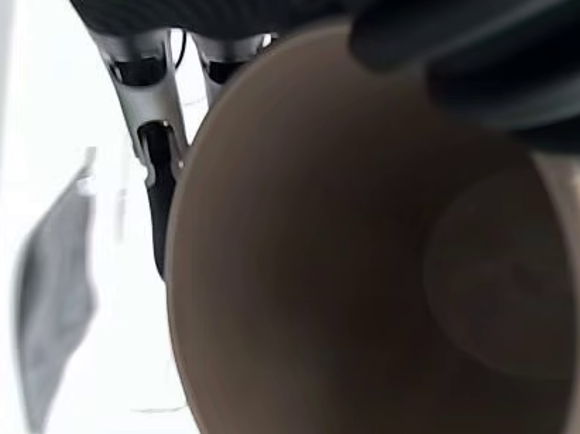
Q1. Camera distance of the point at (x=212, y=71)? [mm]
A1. About 123 millimeters from the camera.

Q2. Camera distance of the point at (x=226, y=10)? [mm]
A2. About 90 millimeters from the camera.

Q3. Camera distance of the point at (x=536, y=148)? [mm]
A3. About 63 millimeters from the camera.

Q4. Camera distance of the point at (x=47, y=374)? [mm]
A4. About 478 millimeters from the camera.

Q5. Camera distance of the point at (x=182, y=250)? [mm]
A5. About 114 millimeters from the camera.

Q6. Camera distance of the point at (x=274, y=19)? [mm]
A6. About 91 millimeters from the camera.

